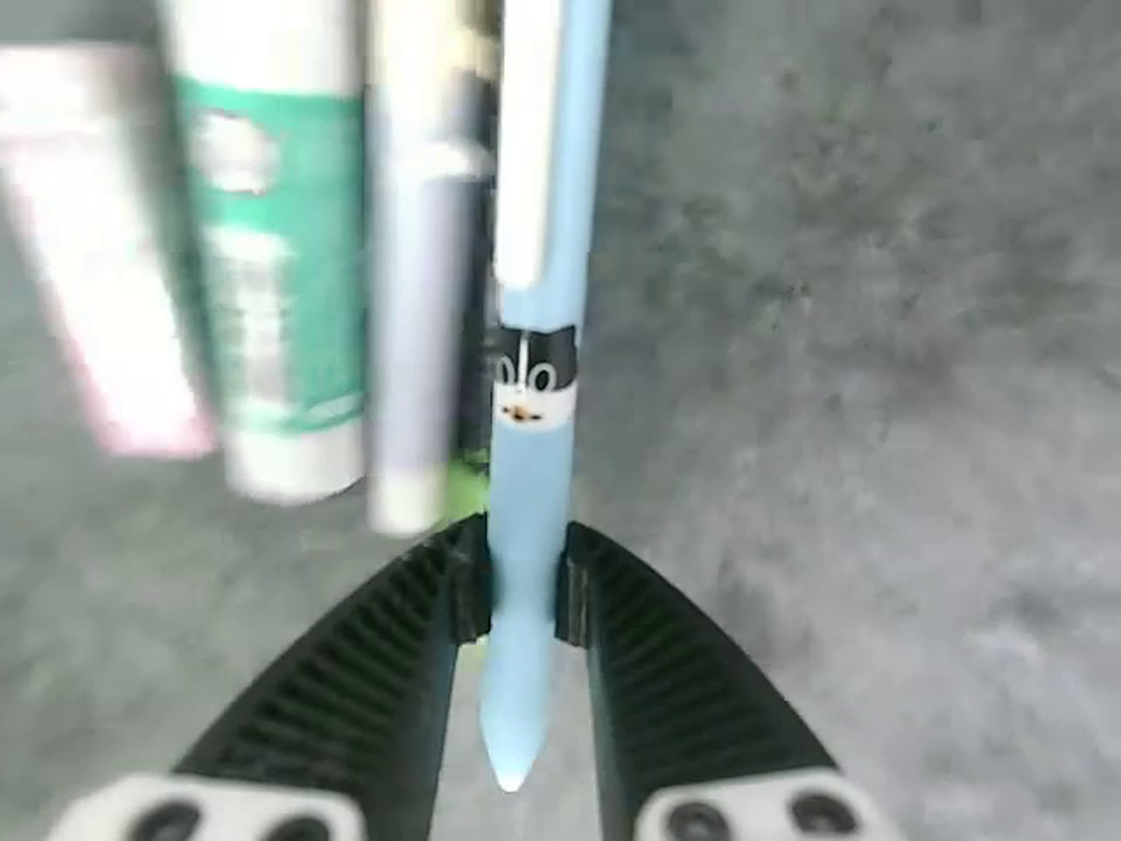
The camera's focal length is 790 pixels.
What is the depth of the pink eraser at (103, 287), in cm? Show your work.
Actual size ≈ 6.3 cm
Edge pixels: (61, 42), (132, 453)
Apparent size = √((132 - 61)² + (453 - 42)²) = 417 px
Depth = focal length · actual size / apparent size = 790 · 6.3 / 417 = 11.9 cm
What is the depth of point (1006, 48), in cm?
10.6
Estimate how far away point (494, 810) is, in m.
0.190
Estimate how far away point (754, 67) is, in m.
0.109
